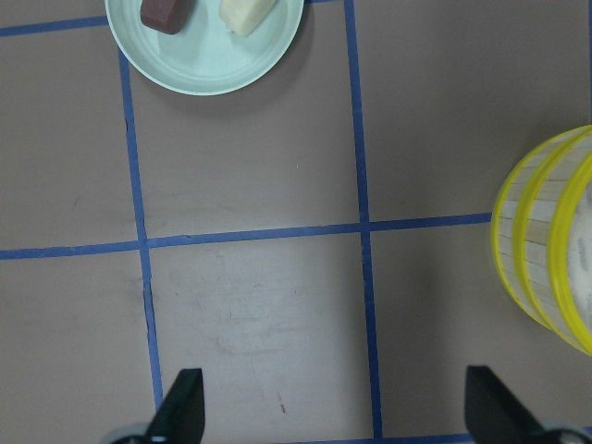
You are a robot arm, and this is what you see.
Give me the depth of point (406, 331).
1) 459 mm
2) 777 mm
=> 1)
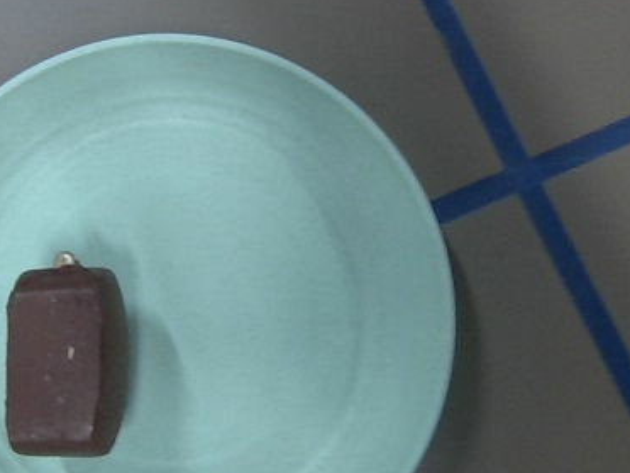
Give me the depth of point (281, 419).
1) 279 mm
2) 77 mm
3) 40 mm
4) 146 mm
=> 1)
